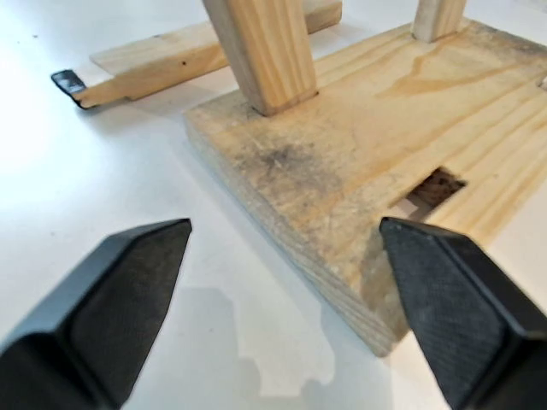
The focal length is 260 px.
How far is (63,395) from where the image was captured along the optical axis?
5.0cm

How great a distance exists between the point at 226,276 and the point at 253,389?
46mm

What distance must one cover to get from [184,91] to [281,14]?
114mm

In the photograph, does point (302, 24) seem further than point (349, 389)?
Yes

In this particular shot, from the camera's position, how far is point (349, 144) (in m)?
0.130

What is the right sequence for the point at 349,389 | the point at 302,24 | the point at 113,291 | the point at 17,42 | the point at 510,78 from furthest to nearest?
the point at 17,42, the point at 510,78, the point at 302,24, the point at 349,389, the point at 113,291

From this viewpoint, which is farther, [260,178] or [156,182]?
[156,182]

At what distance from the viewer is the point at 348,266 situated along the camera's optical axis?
9.6 cm

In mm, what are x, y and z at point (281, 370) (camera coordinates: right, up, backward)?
(2, -59, -101)

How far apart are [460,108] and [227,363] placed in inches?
6.95

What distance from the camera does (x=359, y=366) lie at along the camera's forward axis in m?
0.101

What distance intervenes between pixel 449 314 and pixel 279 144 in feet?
0.329

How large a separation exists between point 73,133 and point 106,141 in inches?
1.05

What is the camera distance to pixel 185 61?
20.3cm

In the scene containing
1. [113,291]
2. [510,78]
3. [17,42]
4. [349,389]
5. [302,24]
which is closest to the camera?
[113,291]

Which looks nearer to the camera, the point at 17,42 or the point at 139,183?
the point at 139,183

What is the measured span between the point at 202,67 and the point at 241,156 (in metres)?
0.133

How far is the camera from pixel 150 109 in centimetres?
19.3

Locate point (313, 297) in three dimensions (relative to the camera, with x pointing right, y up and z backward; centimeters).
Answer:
(1.6, -3.6, -11.5)

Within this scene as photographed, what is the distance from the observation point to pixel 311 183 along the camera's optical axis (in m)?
0.117

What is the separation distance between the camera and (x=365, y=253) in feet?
0.322

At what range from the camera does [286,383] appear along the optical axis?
9.8 cm

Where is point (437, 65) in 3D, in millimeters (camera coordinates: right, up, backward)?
(107, 102, -174)
